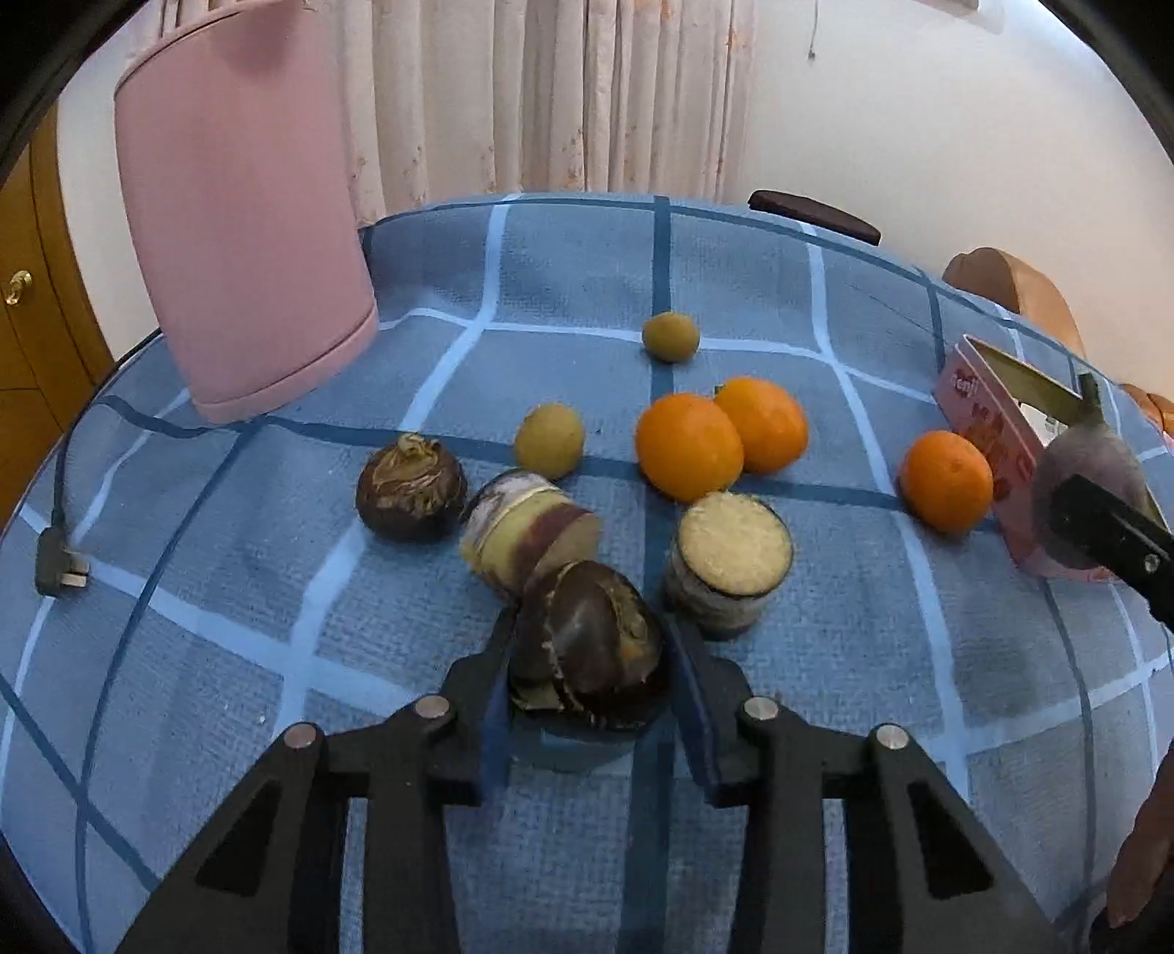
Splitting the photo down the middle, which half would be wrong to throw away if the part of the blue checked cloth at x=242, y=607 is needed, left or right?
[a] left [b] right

[a] left

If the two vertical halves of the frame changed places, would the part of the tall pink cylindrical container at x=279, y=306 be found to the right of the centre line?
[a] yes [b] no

[a] yes

